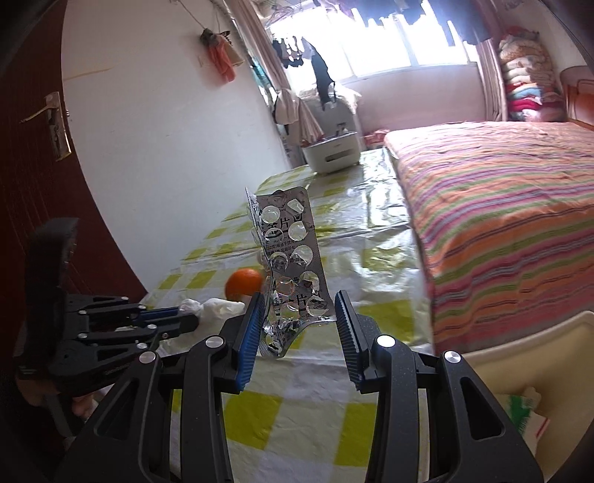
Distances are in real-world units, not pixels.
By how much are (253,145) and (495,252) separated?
4.520 ft

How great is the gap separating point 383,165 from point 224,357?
0.730m

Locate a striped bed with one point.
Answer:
(501,208)

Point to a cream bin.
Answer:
(519, 357)

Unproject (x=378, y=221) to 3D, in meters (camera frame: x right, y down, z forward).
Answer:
(0.139, -0.039, 0.382)

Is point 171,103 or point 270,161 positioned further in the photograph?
point 270,161

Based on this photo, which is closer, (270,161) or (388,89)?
(270,161)

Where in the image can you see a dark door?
[37,155]

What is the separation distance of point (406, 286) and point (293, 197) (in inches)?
6.78

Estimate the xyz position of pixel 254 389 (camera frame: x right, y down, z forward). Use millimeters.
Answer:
(-42, 138, 183)

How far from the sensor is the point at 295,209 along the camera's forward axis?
0.442 ft

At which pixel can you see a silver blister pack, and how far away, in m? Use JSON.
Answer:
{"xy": [289, 260], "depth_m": 0.122}

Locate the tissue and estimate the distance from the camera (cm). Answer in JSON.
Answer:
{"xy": [215, 306], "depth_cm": 19.4}

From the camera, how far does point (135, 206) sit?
617 millimetres

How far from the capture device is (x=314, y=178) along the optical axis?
795 millimetres

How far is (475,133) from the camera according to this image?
0.716 metres

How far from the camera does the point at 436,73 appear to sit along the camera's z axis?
169.6 cm

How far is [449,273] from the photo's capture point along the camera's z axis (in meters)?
0.264

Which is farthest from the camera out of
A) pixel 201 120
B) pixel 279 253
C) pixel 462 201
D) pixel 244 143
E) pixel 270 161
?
pixel 270 161

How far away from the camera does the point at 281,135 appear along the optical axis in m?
1.727

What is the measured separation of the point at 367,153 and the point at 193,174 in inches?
29.75

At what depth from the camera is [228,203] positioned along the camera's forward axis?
1.065m
